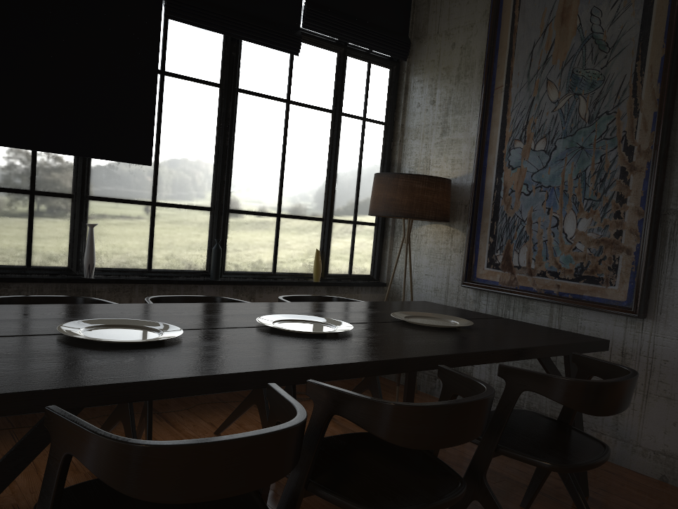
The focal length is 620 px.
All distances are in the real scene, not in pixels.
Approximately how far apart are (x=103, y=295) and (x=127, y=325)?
1.99m

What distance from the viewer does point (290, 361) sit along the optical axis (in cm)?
254

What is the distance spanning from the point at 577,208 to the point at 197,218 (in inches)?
121

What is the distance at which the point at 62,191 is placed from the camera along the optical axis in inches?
181

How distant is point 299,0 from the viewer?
558 cm

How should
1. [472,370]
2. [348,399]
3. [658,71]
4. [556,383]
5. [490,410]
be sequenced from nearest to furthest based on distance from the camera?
[348,399] < [490,410] < [556,383] < [658,71] < [472,370]

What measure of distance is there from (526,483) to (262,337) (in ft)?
7.24

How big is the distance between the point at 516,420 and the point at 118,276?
124 inches

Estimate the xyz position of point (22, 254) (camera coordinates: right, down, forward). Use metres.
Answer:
(-2.27, 0.00, 4.47)

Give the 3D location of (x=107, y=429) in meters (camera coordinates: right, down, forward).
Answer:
(-1.38, 1.04, 3.69)

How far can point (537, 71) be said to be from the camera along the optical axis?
5160mm

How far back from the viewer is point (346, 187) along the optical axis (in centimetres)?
621

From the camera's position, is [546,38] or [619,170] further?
[546,38]

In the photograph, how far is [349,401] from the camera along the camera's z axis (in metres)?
2.18

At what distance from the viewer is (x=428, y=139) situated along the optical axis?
618 cm

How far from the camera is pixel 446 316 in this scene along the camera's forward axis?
4160 mm

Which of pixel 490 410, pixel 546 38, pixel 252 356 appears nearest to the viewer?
pixel 490 410

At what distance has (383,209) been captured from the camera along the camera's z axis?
18.0ft

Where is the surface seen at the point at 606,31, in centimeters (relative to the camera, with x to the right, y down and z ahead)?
(200, -166, 469)

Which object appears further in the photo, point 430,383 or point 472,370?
point 430,383

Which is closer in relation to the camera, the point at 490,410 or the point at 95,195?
the point at 490,410

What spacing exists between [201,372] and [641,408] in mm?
3506

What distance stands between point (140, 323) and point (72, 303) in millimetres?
1059
